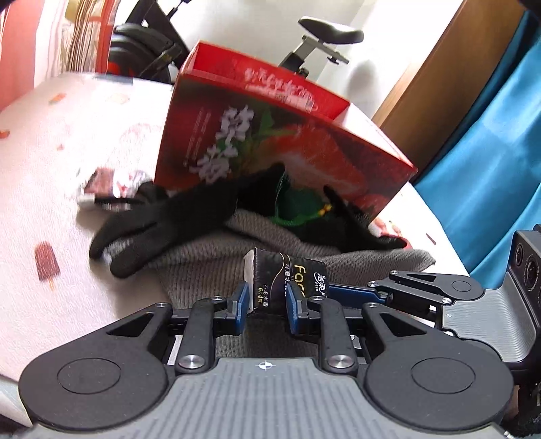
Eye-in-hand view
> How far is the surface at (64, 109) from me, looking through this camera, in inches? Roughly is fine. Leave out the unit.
10
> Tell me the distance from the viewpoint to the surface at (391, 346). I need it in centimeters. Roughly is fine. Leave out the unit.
6
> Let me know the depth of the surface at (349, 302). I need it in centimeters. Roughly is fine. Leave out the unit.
18
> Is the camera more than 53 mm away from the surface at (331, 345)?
yes
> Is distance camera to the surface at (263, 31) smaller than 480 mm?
no
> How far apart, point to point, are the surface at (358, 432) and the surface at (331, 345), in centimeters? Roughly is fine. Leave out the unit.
3
